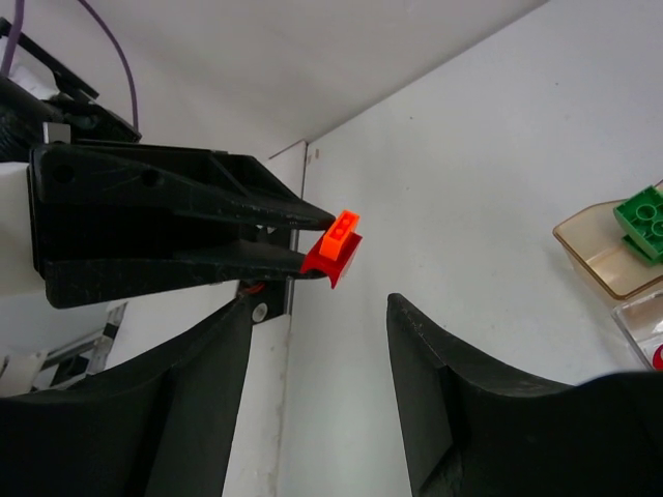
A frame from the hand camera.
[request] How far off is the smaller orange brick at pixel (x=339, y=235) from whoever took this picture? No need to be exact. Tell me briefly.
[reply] Depth: 167 mm.
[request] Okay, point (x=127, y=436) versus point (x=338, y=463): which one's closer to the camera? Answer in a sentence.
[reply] Point (x=127, y=436) sits closer.
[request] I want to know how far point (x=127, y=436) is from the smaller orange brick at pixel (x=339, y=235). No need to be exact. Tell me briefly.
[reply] Just about 117 mm.
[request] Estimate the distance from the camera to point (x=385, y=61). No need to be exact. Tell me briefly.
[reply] 680 mm from the camera.
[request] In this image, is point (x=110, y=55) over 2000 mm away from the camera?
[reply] Nope
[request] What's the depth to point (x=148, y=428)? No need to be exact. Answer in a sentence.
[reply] I'd say 67 mm.
